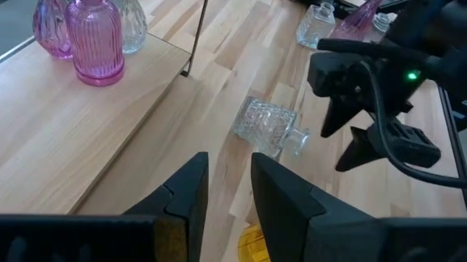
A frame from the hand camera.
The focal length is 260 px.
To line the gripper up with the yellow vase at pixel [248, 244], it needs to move 3.6 centimetres to the right.
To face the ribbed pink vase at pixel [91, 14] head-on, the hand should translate 13.8 centimetres to the left and 6.5 centimetres up.
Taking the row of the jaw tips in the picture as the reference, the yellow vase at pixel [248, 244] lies below it.
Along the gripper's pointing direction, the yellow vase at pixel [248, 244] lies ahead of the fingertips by 14.6 centimetres.
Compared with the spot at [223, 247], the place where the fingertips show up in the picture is higher.
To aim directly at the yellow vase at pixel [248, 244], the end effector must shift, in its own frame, down.
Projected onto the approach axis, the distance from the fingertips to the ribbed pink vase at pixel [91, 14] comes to 20.7 centimetres.
